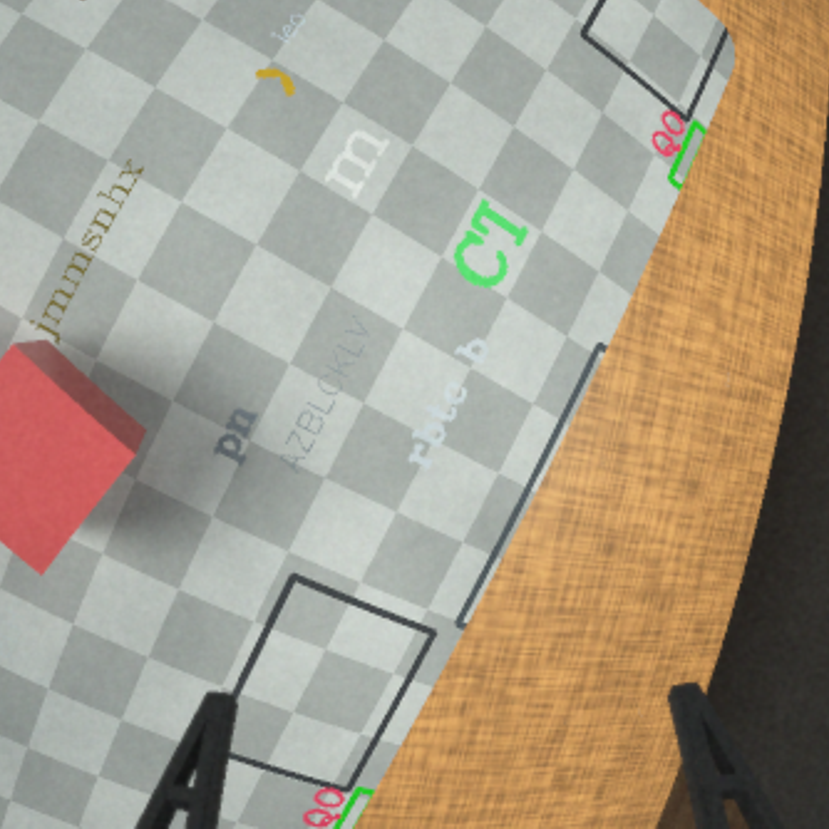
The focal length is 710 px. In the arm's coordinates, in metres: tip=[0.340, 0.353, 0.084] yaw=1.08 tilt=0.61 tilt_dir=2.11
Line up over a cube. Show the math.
Cube: pixel (33, 450)
Spot straight below the gripper: (320, 518)
Offset right in the image ≈ -0.084 m
Offset up in the image ≈ 0.037 m
Image right, in the arm's axes = (cos(yaw), sin(yaw)) = (cos(1.08), sin(1.08)) = (0.471, 0.882)
Image up, in the arm's axes = (-sin(yaw), cos(yaw)) = (-0.882, 0.471)
Move = offset right × image right + offset up × image up = -0.084 × (0.471, 0.882) + 0.037 × (-0.882, 0.471) = (-0.072, -0.057) m
New position = tip + move = (0.340, 0.353) + (-0.072, -0.057) = (0.268, 0.296) m
Length of the move = √((-0.072)² + (-0.057)²) = 0.092 m
Lined up before moving (within 0.02 m)? 0.092 ≥ 0.02, so no
